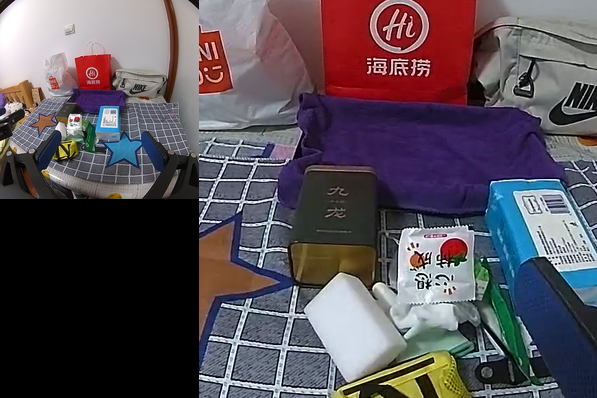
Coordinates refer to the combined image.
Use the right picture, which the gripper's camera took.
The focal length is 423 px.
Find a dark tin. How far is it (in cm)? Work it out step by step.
Pixel: (337, 223)
Endpoints: (291, 225), (378, 227)
Size in pixels = √((378 - 291)² + (227 - 225)²) = 87 px
Actual size ≈ 7.8 cm
Distance from the camera = focal length · actual size / size in pixels = 423 · 7.8 / 87 = 37.9 cm
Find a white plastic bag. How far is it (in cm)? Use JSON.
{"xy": [210, 27], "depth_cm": 52.1}
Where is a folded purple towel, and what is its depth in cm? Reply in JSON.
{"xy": [423, 154], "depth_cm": 57.7}
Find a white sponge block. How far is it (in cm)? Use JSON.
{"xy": [356, 326], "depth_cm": 30.3}
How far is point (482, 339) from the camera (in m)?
0.328
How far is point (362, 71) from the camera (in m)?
0.635
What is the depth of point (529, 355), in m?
0.306
